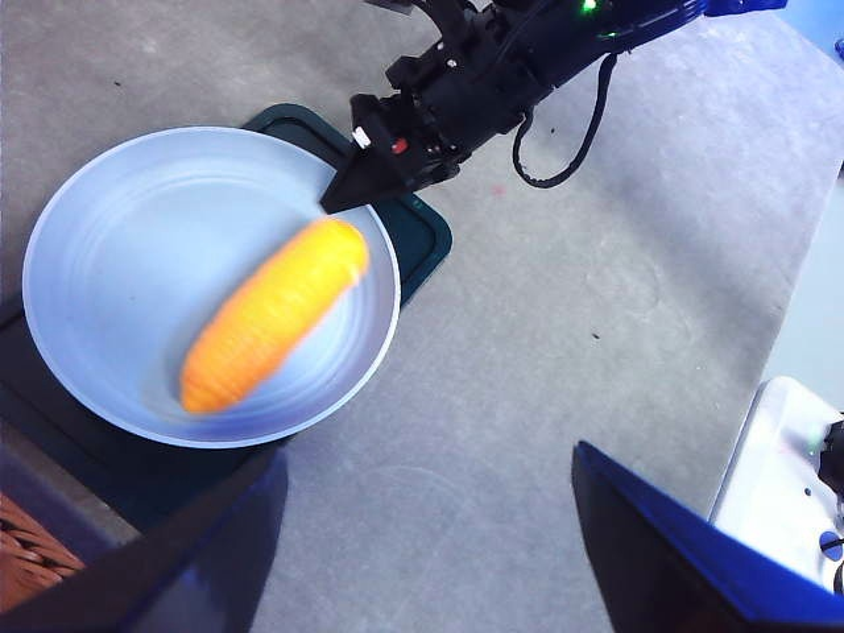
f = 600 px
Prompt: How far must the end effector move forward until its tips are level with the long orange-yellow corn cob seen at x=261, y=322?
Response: 19.9cm

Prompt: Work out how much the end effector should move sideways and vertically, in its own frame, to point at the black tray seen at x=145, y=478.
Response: left: 15.0cm, down: 11.7cm

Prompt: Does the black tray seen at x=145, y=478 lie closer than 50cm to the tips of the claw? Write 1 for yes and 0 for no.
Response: 1

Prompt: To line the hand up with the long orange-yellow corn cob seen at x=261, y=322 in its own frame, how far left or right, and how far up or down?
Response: left: 9.3cm, down: 4.6cm

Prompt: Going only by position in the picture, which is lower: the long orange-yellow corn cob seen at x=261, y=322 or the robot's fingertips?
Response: the robot's fingertips

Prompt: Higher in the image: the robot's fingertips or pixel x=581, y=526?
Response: the robot's fingertips

